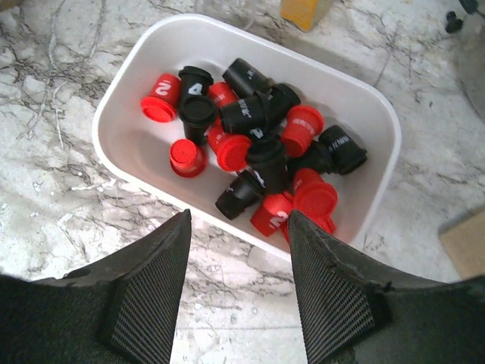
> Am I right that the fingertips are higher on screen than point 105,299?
yes
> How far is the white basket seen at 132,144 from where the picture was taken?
approx. 11.9 inches
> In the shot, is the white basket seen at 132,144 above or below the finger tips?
above
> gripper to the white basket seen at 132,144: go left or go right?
left
